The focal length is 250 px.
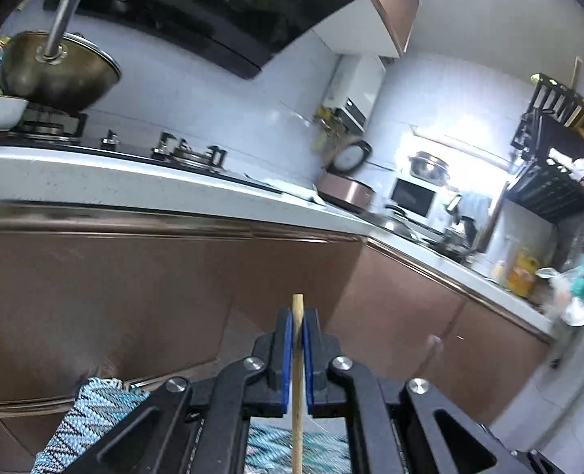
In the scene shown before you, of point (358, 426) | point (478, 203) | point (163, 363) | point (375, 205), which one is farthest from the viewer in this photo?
point (375, 205)

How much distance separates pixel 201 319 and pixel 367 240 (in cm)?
70.2

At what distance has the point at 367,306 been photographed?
36.41 inches

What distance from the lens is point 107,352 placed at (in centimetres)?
28.5

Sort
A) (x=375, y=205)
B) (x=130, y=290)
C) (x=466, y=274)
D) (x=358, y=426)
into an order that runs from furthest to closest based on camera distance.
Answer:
(x=375, y=205), (x=466, y=274), (x=130, y=290), (x=358, y=426)

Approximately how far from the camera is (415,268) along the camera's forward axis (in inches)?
32.36

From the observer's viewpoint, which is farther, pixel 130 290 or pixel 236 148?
pixel 236 148

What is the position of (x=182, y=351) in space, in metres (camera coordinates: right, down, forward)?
(-0.220, 0.225, 0.423)

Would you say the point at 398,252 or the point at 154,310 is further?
the point at 398,252

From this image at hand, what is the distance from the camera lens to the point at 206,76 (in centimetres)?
74.3

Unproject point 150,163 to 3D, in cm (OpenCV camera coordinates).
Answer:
(-21.2, -11.2, 31.8)

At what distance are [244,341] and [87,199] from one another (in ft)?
1.650

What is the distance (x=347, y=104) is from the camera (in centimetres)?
119.6

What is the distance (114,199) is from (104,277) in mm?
109

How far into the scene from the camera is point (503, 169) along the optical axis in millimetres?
1061

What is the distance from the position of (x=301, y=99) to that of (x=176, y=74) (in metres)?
0.673

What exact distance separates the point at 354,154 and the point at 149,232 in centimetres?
133.2

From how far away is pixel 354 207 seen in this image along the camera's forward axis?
4.223 ft

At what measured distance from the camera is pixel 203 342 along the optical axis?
0.466 meters

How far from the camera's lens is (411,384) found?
0.063 metres

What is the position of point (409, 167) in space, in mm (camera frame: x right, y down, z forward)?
(714, -435, 1365)

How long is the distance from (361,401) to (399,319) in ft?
3.000

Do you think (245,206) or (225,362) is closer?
(245,206)
